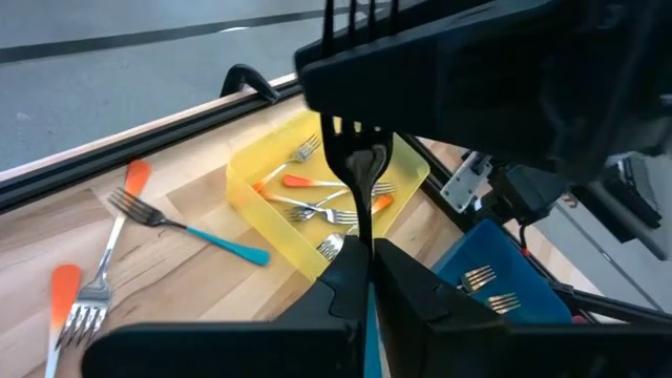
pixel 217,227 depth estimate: 0.387 m
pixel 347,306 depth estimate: 0.063 m
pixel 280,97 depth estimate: 0.526 m
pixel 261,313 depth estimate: 0.359 m
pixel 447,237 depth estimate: 0.551 m
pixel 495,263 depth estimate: 0.529 m
